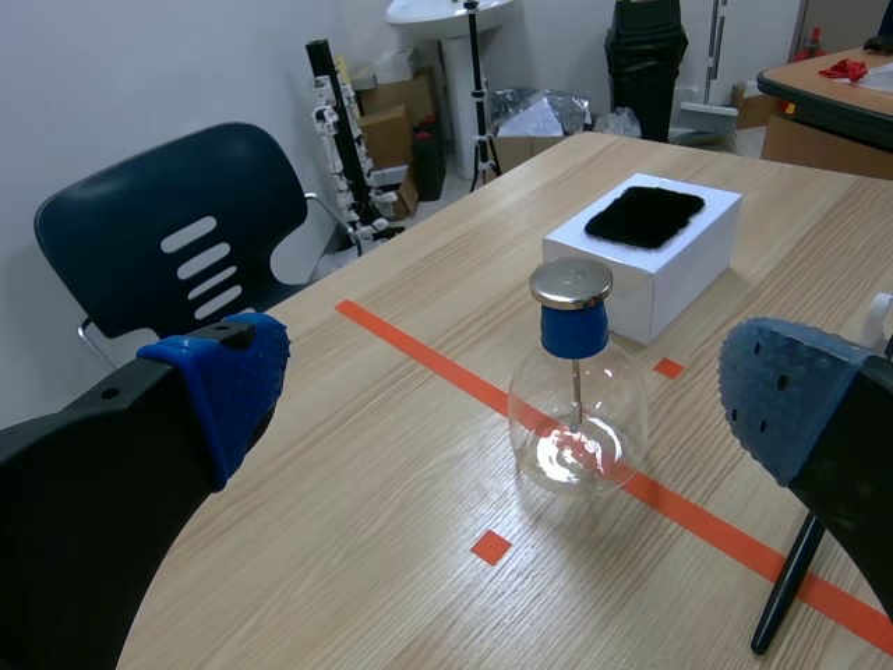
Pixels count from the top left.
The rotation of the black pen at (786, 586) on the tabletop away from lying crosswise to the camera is 46 deg.
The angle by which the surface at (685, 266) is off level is 90 deg.
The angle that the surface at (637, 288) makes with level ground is 88 deg.
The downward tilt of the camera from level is 38 deg.
